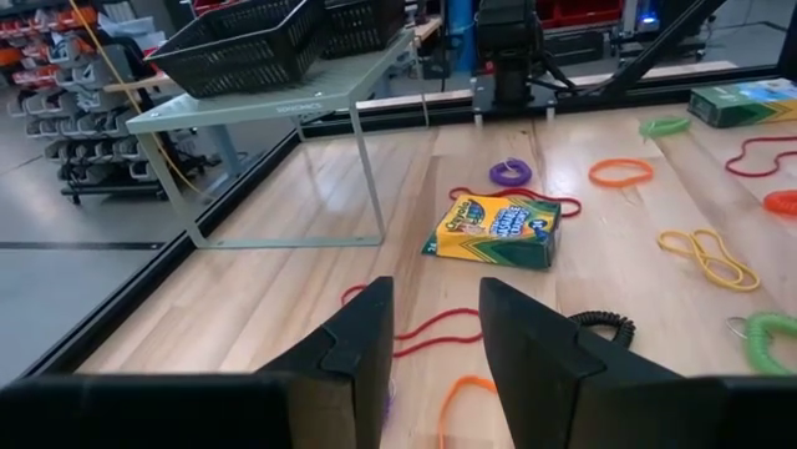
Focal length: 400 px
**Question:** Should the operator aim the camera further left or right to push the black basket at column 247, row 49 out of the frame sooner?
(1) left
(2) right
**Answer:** 2

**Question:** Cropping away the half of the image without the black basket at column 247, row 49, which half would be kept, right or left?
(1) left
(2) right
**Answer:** 1

